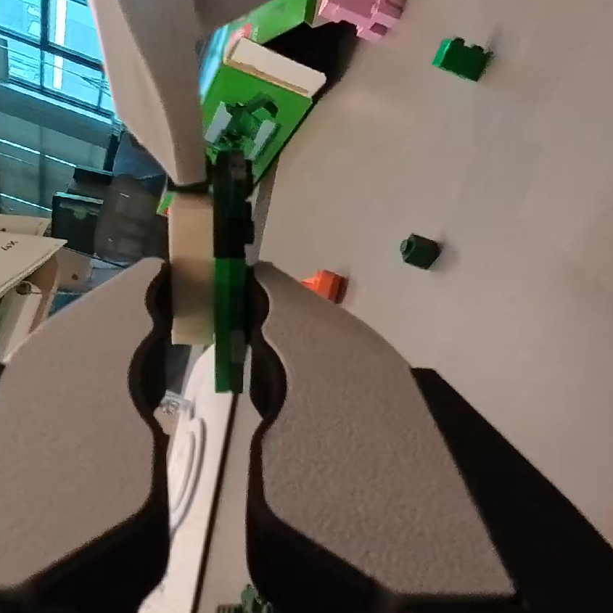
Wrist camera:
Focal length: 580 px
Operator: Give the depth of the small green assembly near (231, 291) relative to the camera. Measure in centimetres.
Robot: About 12 centimetres.
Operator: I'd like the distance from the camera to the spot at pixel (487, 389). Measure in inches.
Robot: Somewhere near 7 inches.
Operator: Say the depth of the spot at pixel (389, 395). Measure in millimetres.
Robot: The camera is 93 millimetres from the spot at pixel (389, 395).
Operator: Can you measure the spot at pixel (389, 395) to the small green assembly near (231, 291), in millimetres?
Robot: Best guess: 42 millimetres.
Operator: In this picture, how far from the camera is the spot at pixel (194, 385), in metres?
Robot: Somewhere near 0.53 metres.
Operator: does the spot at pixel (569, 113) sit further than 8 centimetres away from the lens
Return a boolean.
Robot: true
